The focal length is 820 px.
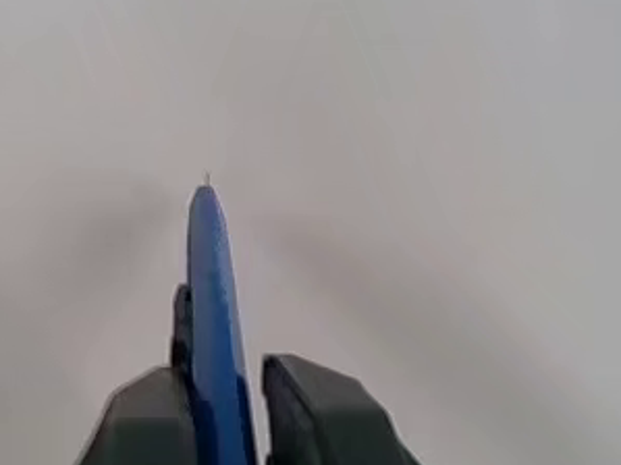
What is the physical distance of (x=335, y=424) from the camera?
72 mm

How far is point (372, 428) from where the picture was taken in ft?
0.24

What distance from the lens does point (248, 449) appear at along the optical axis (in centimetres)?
7.5

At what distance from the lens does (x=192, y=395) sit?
0.264ft

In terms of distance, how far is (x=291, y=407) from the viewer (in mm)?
77

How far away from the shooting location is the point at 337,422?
0.239 feet

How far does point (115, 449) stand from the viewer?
0.220 feet

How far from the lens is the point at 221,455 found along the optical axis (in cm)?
7.3
